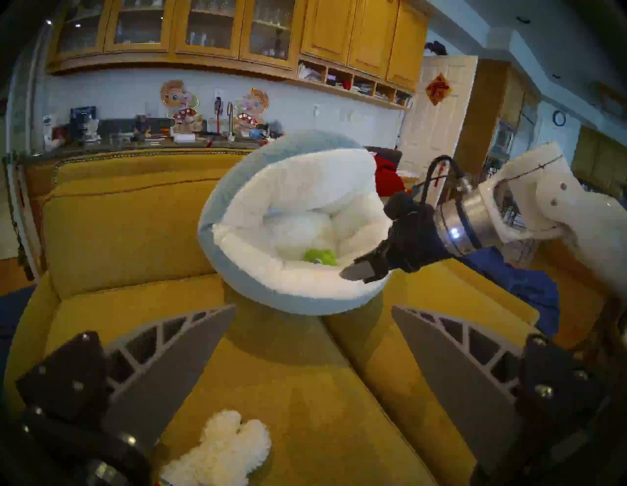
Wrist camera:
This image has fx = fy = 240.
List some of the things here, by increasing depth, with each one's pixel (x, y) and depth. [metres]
1. white plush toy: [229, 449], 0.232 m
2. yellow sofa: [343, 399], 0.372 m
3. blue cloth: [295, 144], 0.408 m
4. green toy: [326, 257], 0.523 m
5. blue white pet bed: [280, 228], 0.590 m
6. red cloth: [388, 182], 0.921 m
7. wooden cabinet: [209, 27], 1.283 m
8. wooden cabinet: [272, 31], 1.472 m
9. wooden cabinet: [328, 24], 1.550 m
10. cartoon baby cutout: [181, 104], 1.621 m
11. wooden cabinet: [373, 28], 1.707 m
12. wooden cabinet: [411, 27], 1.835 m
13. blue cloth: [536, 288], 1.960 m
14. white door: [428, 131], 2.466 m
15. wooden cabinet: [512, 105], 2.751 m

